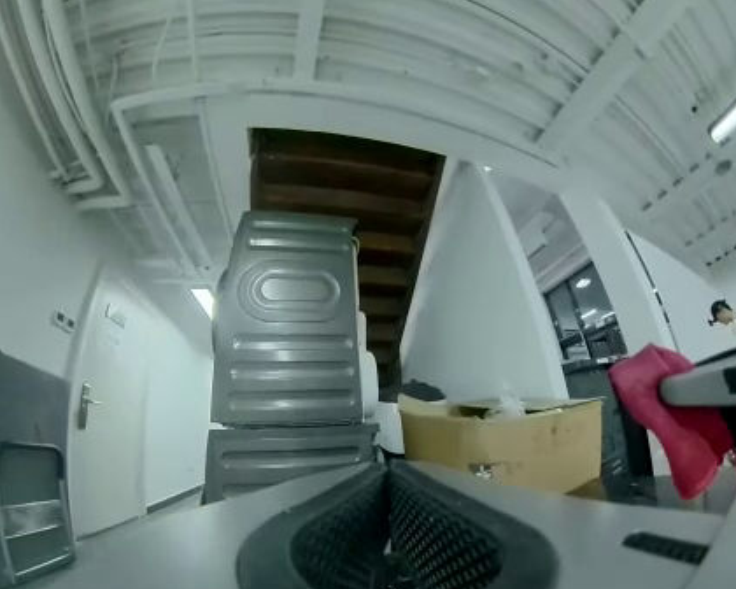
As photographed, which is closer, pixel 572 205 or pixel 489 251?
pixel 489 251

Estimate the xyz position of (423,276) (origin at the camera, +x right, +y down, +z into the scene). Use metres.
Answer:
(0.452, -0.158, 2.154)

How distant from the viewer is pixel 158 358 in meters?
2.40

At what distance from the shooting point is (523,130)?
1.64 m

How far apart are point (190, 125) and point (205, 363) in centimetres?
332.6

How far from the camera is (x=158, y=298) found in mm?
2451

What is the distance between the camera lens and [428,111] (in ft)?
4.52

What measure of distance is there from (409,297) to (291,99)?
1.57 meters

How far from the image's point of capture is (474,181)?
160.7 centimetres

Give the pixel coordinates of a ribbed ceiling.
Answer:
(407,2)

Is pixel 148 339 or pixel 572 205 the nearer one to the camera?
pixel 572 205

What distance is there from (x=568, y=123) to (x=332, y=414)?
223.8cm

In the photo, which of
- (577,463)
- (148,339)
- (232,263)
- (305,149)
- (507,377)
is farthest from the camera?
(148,339)

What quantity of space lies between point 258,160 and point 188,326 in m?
2.49

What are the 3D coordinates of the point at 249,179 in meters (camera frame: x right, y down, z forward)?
(-0.745, -0.738, 1.582)

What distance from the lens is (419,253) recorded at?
1993mm

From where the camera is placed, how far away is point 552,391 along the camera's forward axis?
901 millimetres

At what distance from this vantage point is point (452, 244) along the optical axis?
181.1cm
